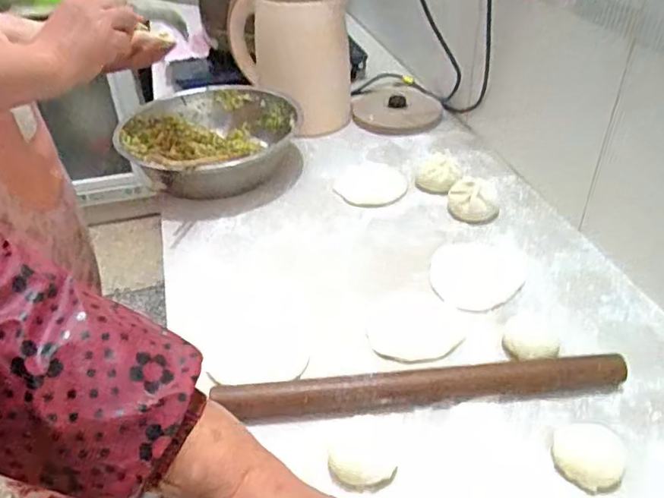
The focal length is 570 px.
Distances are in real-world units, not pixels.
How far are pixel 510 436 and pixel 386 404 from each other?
4.40 inches

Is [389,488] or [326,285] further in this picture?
[326,285]

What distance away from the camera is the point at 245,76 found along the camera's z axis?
1.069 m

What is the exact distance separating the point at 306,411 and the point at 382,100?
68.5cm

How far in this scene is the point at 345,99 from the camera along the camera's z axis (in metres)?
1.027

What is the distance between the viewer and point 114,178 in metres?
2.052

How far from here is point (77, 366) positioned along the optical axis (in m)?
0.291

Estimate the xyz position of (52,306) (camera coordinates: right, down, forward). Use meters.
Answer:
(-0.149, 0.031, 0.304)

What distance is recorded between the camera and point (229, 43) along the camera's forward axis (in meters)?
1.075

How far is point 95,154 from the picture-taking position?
6.571 feet

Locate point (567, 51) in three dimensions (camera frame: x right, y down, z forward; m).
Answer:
(0.310, -0.261, 0.754)

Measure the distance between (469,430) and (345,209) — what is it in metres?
0.381

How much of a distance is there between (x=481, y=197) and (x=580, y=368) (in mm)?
278

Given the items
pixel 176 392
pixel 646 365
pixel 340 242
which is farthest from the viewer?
pixel 340 242

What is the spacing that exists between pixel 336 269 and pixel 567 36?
1.391ft

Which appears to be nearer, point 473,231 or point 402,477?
point 402,477

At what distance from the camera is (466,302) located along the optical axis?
2.072 feet

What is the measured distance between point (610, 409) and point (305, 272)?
0.359 metres

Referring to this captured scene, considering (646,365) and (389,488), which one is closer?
(389,488)

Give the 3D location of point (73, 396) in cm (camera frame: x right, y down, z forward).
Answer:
(-12.9, 7.4, 28.6)

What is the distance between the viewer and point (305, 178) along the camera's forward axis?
877 mm

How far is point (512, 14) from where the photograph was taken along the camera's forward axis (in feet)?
2.551

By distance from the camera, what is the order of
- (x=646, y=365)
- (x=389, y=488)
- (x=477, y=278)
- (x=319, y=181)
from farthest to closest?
(x=319, y=181), (x=477, y=278), (x=646, y=365), (x=389, y=488)
